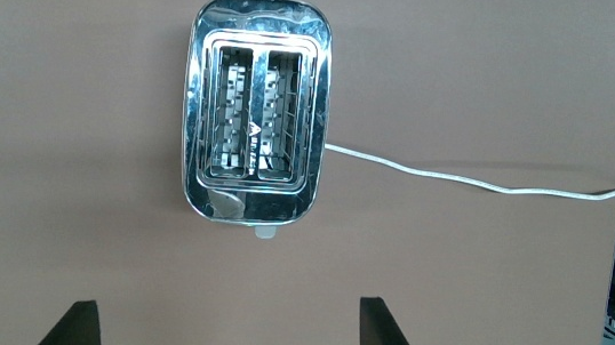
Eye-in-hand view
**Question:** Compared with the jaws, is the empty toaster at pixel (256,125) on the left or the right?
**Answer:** The empty toaster at pixel (256,125) lies to the gripper's right.

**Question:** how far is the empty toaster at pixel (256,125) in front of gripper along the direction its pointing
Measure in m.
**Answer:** The fingertips would come level with the empty toaster at pixel (256,125) after a forward move of 0.318m.

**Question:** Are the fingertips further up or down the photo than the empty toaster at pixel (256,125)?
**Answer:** In the photo, the fingertips appear further down.

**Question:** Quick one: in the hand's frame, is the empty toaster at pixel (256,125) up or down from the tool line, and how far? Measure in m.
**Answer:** From the hand camera's perspective, the empty toaster at pixel (256,125) is offset from the gripper centerline by 0.045m up.

